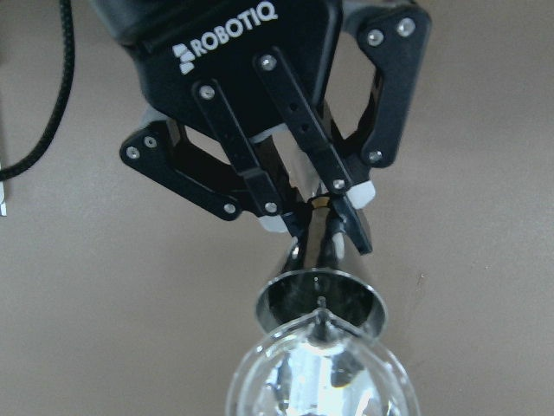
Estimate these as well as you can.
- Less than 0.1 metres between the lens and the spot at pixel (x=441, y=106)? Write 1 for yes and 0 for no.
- 0
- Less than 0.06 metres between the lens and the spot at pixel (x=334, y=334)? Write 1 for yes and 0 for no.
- 0
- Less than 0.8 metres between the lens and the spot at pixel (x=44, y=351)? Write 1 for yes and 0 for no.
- 1
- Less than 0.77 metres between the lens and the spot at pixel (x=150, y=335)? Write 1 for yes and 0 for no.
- 1
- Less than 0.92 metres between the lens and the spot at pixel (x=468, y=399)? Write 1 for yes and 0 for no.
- 1
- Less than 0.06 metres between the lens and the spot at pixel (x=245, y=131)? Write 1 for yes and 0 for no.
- 0
